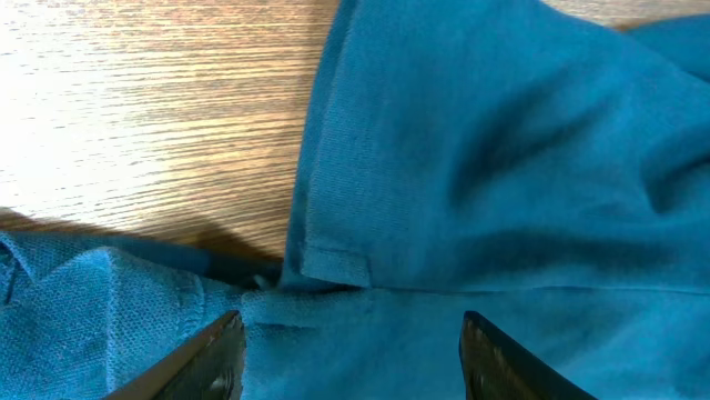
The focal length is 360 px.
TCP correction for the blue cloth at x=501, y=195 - Right by 6.7 centimetres, up by 0.3 centimetres.
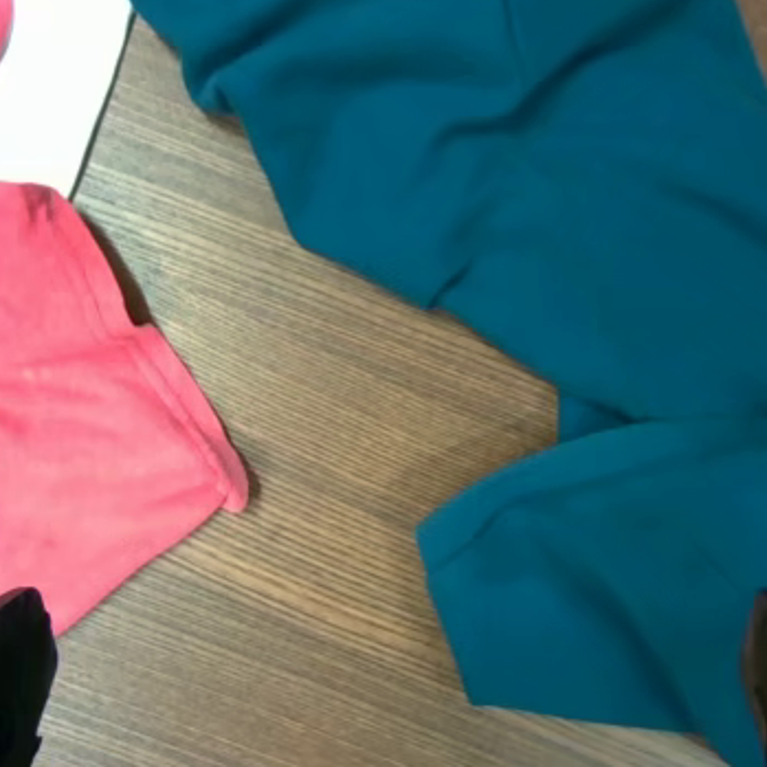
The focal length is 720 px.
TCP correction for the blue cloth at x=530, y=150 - Right by 5.4 centimetres, up by 2.5 centimetres.
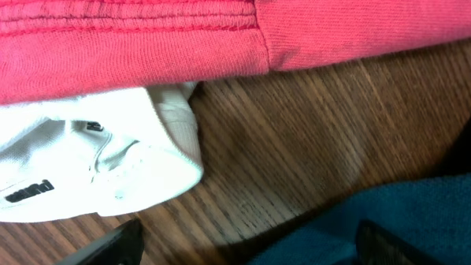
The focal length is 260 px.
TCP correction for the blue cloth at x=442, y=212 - Right by 6.6 centimetres, up by 1.3 centimetres.
